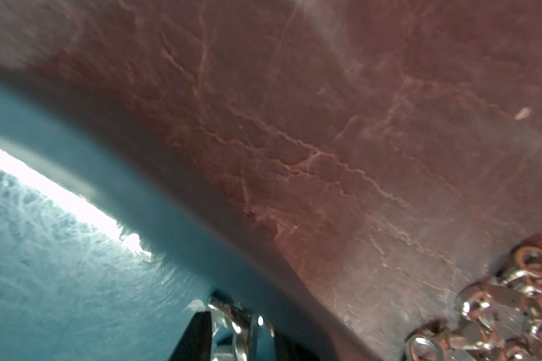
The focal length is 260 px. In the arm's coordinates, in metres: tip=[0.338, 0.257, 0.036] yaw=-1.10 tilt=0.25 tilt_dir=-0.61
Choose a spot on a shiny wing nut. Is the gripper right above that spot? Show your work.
Shiny wing nut: at (236, 338)
Going straight down, the gripper lands at: (228, 277)
Gap right in the image ≈ 0.001 m
Gap up in the image ≈ -0.021 m
Image right, in the arm's axes = (cos(yaw), sin(yaw)) = (cos(-1.10), sin(-1.10)) = (0.454, -0.891)
Image up, in the arm's axes = (-sin(yaw), cos(yaw)) = (0.891, 0.454)
Move = gap right * image right + gap up * image up = 0.001 * (0.454, -0.891) + (-0.021) * (0.891, 0.454) = (-0.018, -0.010) m
Goal = tip + move = (0.338, 0.257) + (-0.018, -0.010) = (0.320, 0.247) m
Length of the move = sqrt((-0.018)^2 + (-0.010)^2) = 0.021 m
Lined up (within 0.02 m)? 0.021 >= 0.02, so no
